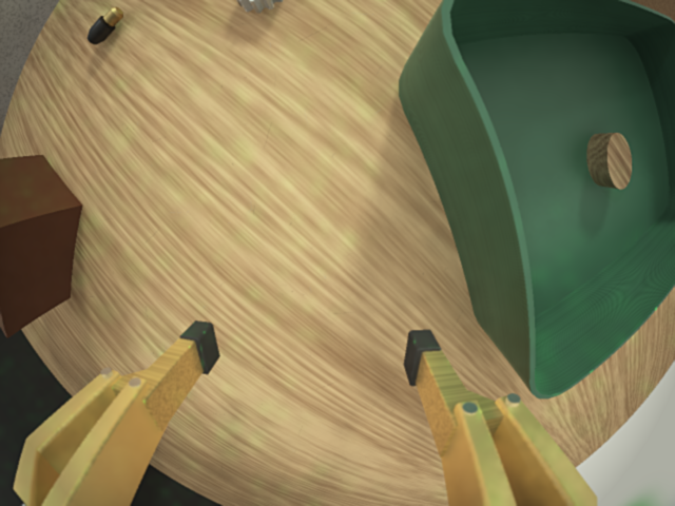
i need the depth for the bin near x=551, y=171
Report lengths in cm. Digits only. 12.8
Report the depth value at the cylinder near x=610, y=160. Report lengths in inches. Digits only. 4.0
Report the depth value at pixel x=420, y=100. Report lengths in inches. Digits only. 3.9
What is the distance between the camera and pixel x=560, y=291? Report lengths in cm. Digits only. 15.2
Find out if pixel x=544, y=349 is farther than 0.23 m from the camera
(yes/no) no
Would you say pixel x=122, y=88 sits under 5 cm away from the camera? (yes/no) no
